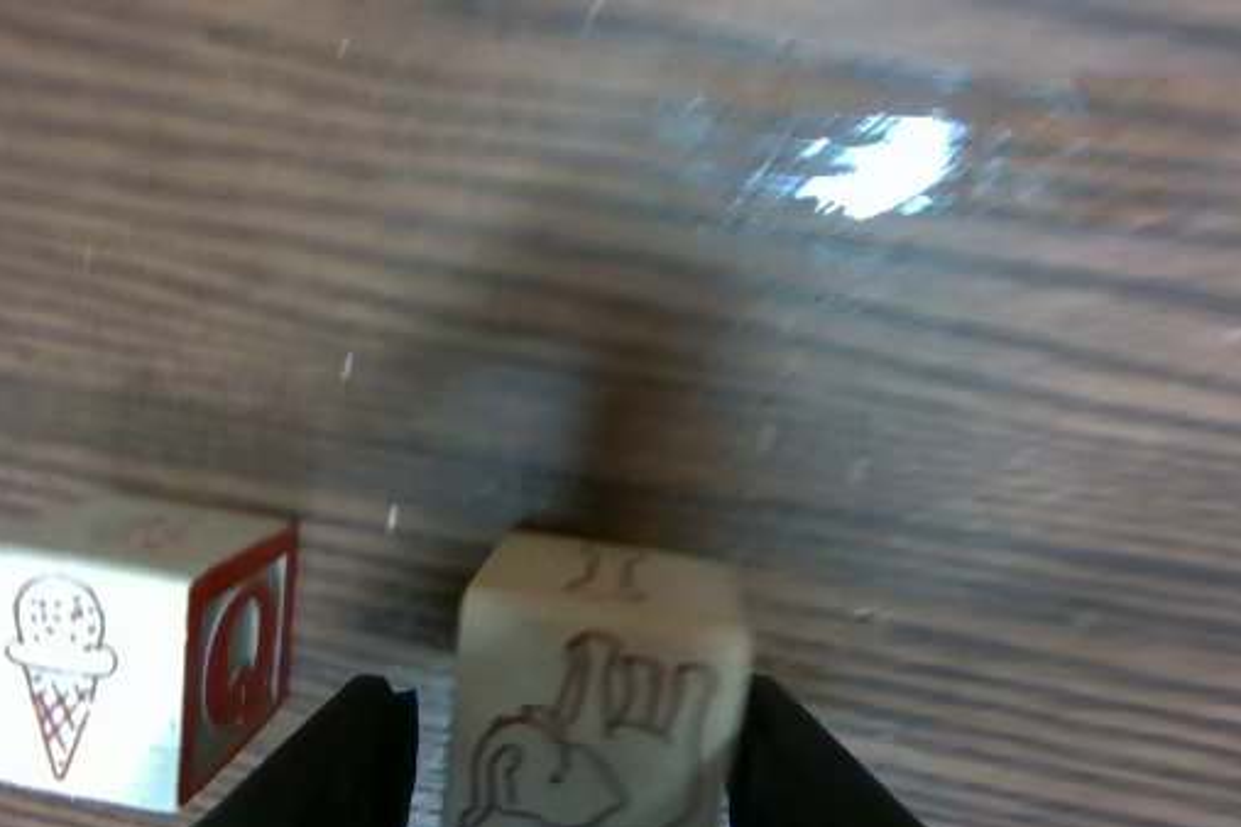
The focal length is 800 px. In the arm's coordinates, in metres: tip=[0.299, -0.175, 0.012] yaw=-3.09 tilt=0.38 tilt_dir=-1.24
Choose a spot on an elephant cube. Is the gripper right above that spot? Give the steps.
Elephant cube: pixel (603, 632)
Where the gripper would land: (535, 723)
Gap right in the image ≈ 0.008 m
Gap up in the image ≈ 0.016 m
Image right, in the arm's axes = (cos(yaw), sin(yaw)) = (cos(-3.09), sin(-3.09)) = (-0.999, -0.052)
Image up, in the arm's axes = (-sin(yaw), cos(yaw)) = (0.052, -0.999)
Move = gap right * image right + gap up * image up = 0.008 * (-0.999, -0.052) + 0.016 * (0.052, -0.999) = (-0.007, -0.016) m
Goal = tip + move = (0.299, -0.175) + (-0.007, -0.016) = (0.292, -0.191) m
Length of the move = sqrt((-0.007)^2 + (-0.016)^2) = 0.017 m
Lined up (within 0.02 m)? 0.017 < 0.02, so yes
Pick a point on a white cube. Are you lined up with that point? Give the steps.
White cube: pixel (126, 595)
Where the gripper would land: (535, 723)
Gap right in the image ≈ -0.046 m
Gap up in the image ≈ 0.016 m
Image right, in the arm's axes = (cos(yaw), sin(yaw)) = (cos(-3.09), sin(-3.09)) = (-0.999, -0.052)
Image up, in the arm's axes = (-sin(yaw), cos(yaw)) = (0.052, -0.999)
Move = gap right * image right + gap up * image up = -0.046 * (-0.999, -0.052) + 0.016 * (0.052, -0.999) = (0.047, -0.014) m
Goal = tip + move = (0.299, -0.175) + (0.047, -0.014) = (0.346, -0.189) m
Length of the move = sqrt(0.047^2 + (-0.014)^2) = 0.049 m
Lined up (within 0.02 m)? 0.049 >= 0.02, so no
